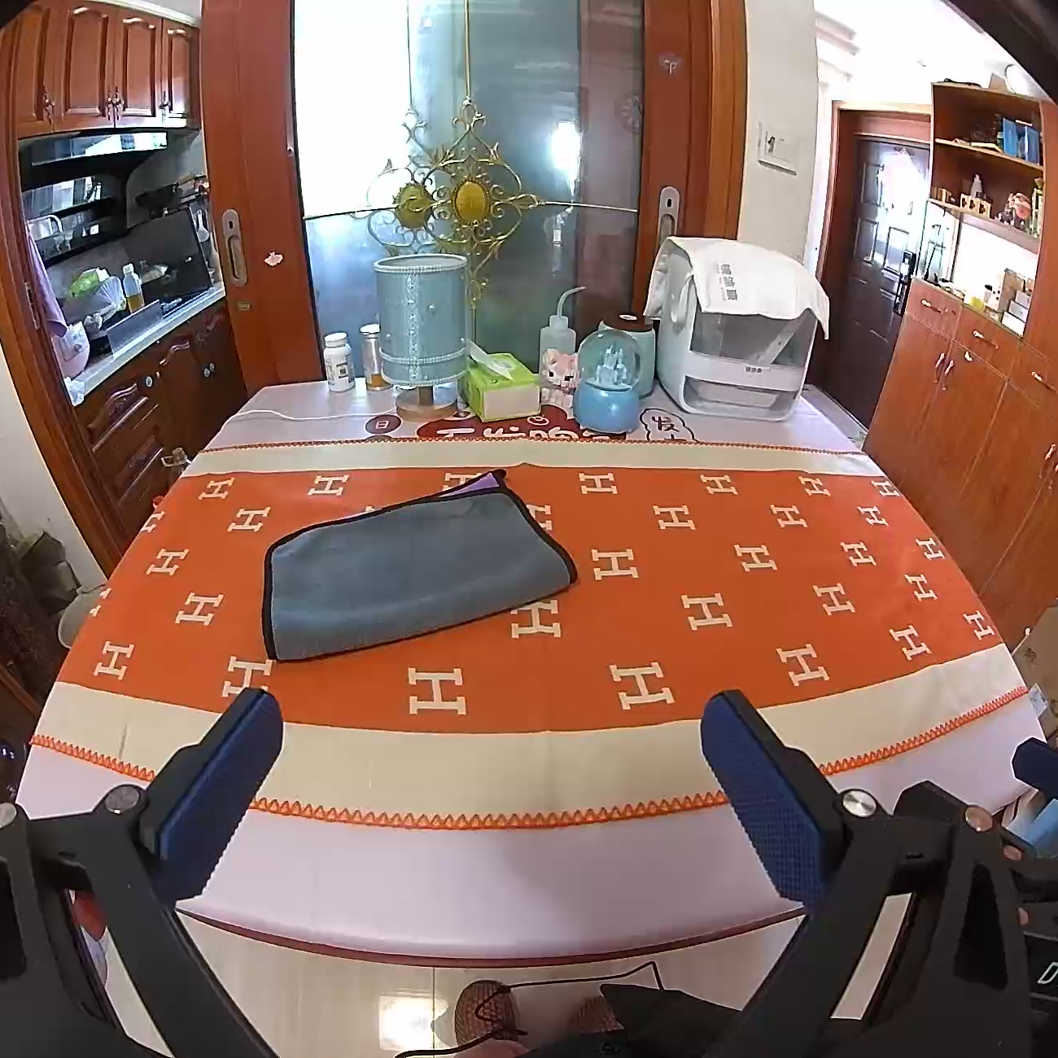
Looking through the camera, the table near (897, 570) is about 493 mm away.
From the look of it, the grey towel is 491 mm from the camera.
The estimate for the length of the grey towel is 295 mm.
